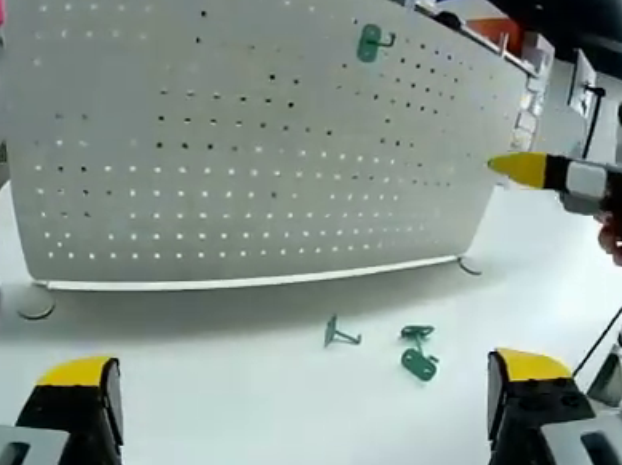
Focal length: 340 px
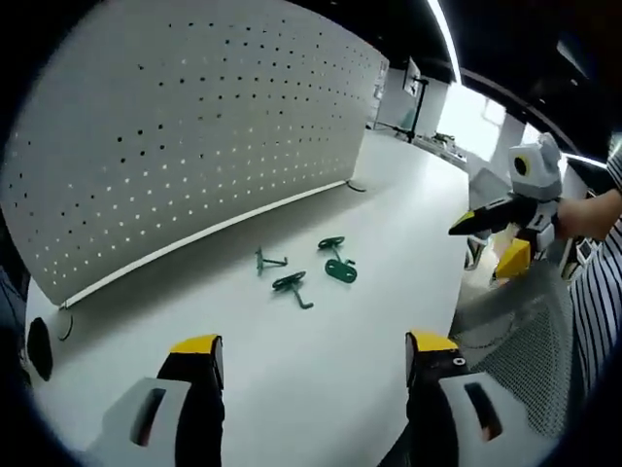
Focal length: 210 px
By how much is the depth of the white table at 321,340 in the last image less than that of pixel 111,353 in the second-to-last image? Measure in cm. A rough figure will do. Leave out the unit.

7

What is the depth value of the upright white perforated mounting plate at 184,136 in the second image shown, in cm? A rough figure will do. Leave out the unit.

19

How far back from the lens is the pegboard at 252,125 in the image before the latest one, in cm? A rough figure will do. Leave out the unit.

32

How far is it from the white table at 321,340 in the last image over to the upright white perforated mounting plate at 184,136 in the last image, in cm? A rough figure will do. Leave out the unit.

29

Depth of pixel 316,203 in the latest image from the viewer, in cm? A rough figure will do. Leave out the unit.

42

